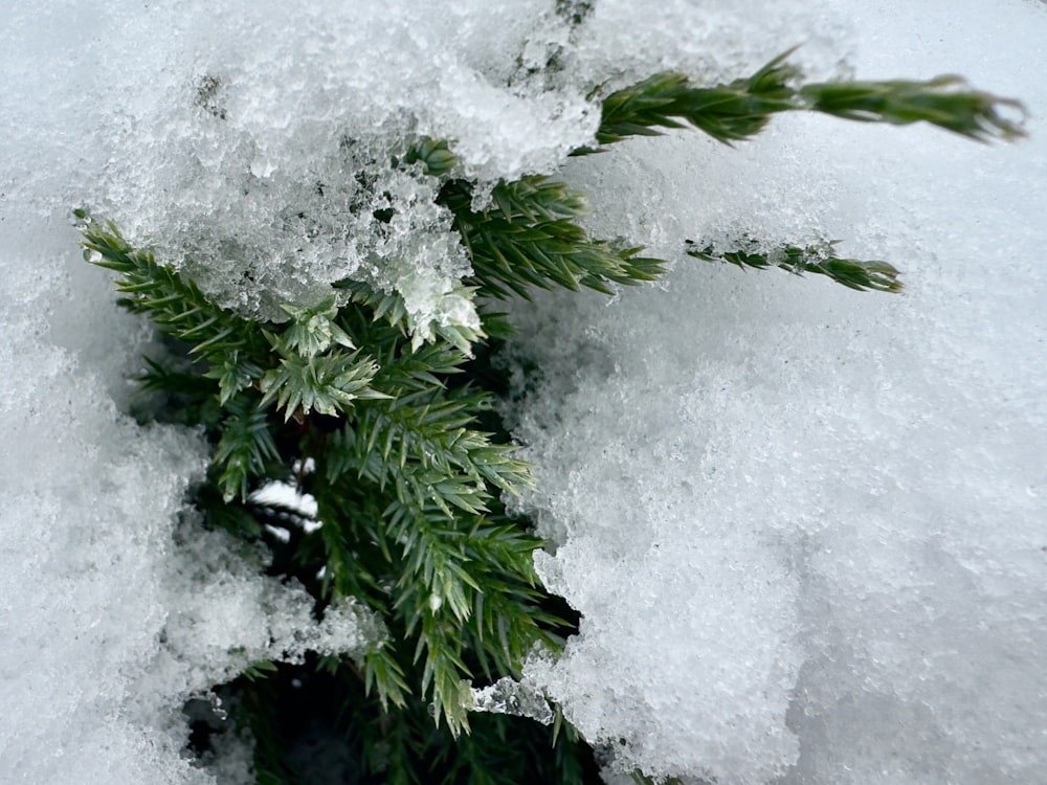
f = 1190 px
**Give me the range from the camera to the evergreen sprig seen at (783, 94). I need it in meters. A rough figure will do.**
Depth: 0.23 meters.

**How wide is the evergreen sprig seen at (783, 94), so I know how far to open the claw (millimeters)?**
The evergreen sprig seen at (783, 94): about 12 millimeters.

